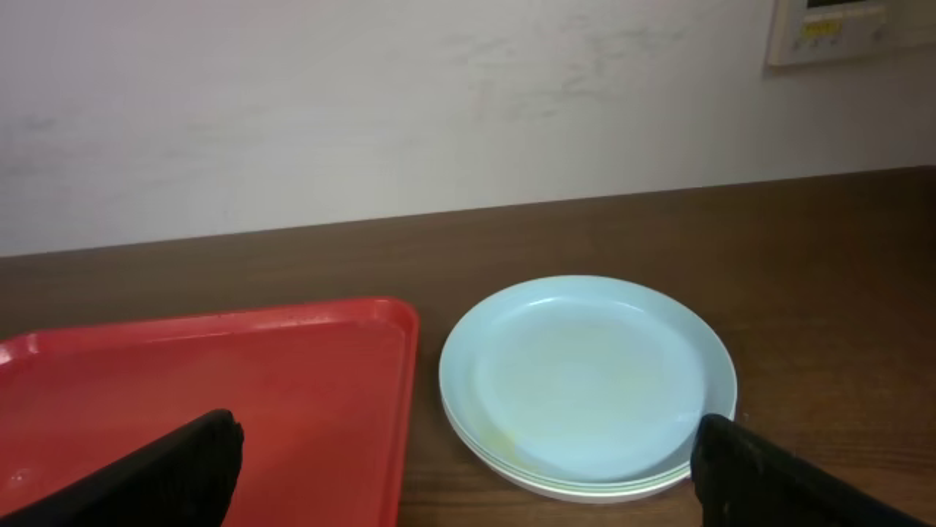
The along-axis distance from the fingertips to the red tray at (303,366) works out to 9.5 in.
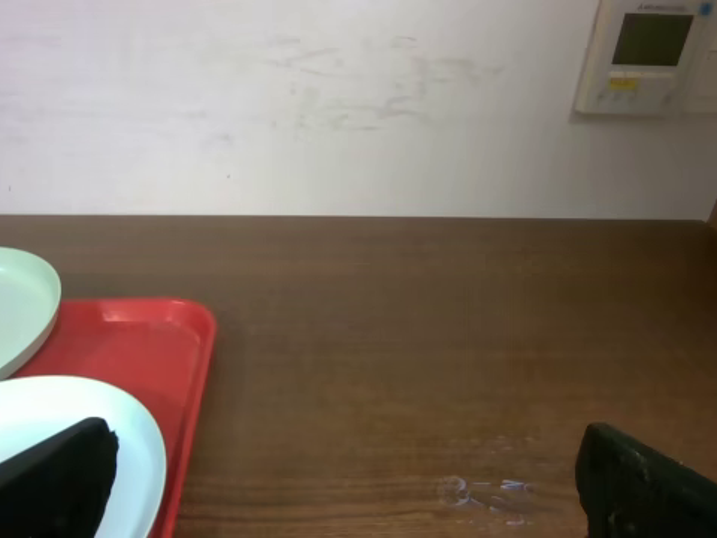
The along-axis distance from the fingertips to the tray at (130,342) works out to 9.9 in.
